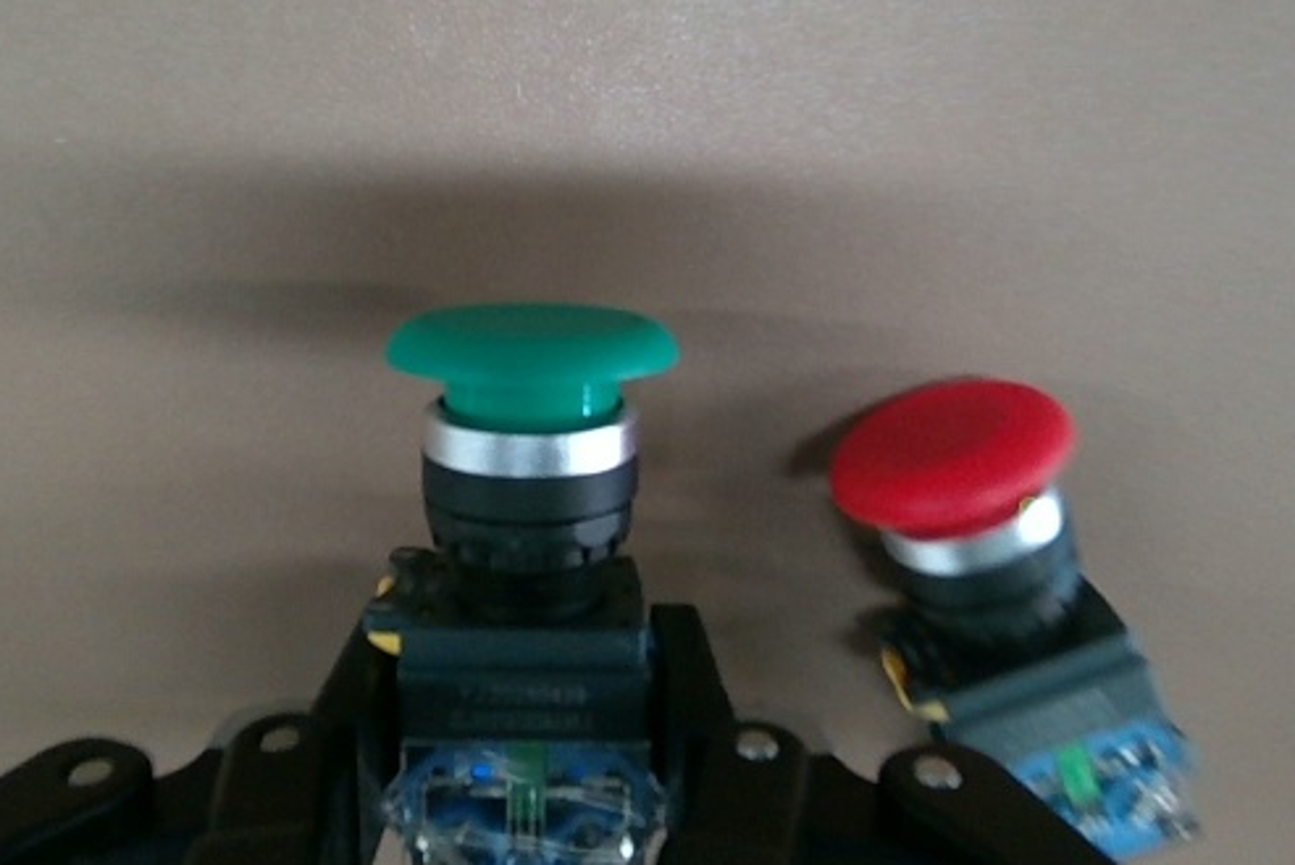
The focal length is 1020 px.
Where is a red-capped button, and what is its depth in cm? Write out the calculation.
Position in the image: (944, 461)
Opposite edges: (834, 458), (1067, 458)
Apparent size = 1067 - 834 = 233 px
Physical size ≈ 3.5 cm
Distance = focal length × physical size / apparent size = 1020 × 3.5 / 233 = 15.3 cm
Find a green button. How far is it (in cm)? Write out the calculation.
Position in the image: (524, 366)
Opposite edges: (400, 368), (665, 368)
Apparent size = 665 - 400 = 265 px
Physical size ≈ 3.6 cm
Distance = focal length × physical size / apparent size = 1020 × 3.6 / 265 = 13.9 cm
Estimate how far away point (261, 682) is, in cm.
19.1
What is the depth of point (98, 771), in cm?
10.9
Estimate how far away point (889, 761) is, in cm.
11.1
